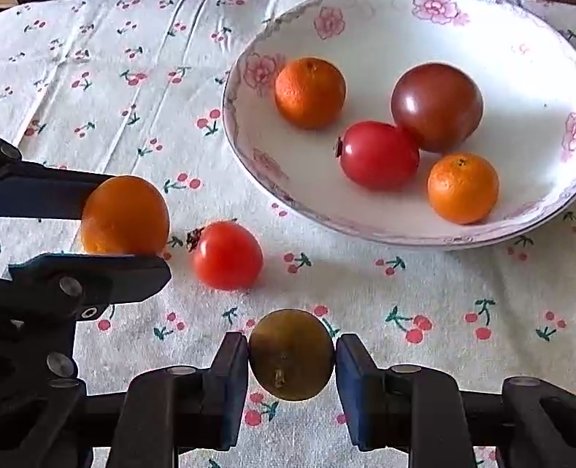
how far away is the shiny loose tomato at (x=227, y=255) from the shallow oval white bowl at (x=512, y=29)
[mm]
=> 193
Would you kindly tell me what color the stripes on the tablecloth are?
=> The tablecloth has no stripes; it is printed with small red and green plant motifs.
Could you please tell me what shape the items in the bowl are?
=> The items in the bowl are round.
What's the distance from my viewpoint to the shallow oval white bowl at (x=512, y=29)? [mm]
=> 260
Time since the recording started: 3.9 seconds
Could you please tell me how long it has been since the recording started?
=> It has been 3.9 seconds since the recording started.
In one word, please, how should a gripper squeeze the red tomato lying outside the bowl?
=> Gently
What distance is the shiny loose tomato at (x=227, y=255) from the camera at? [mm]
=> 210
